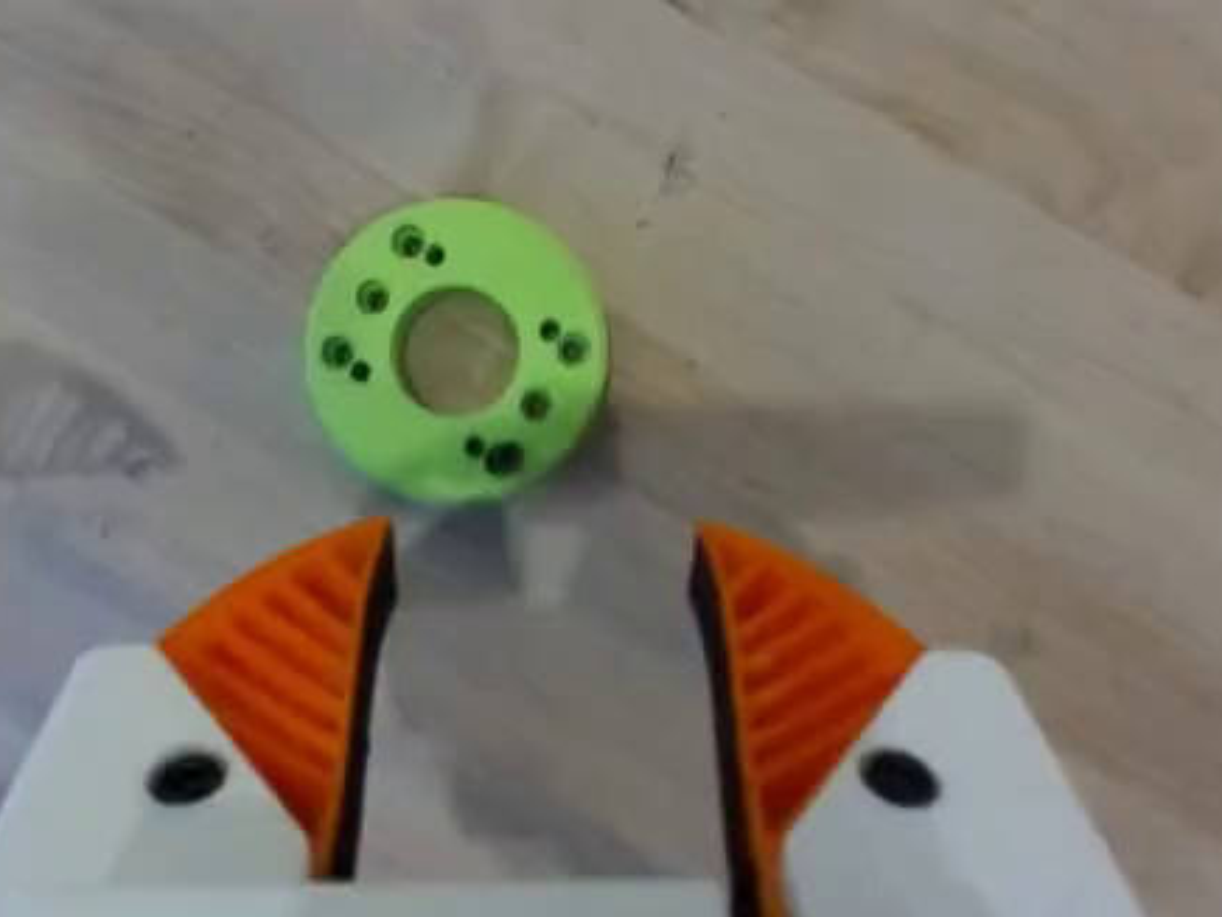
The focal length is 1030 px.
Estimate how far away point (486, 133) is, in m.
0.317
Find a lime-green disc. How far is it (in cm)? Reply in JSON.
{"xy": [449, 248], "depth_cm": 29.8}
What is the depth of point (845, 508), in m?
0.318
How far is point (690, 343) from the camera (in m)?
0.318
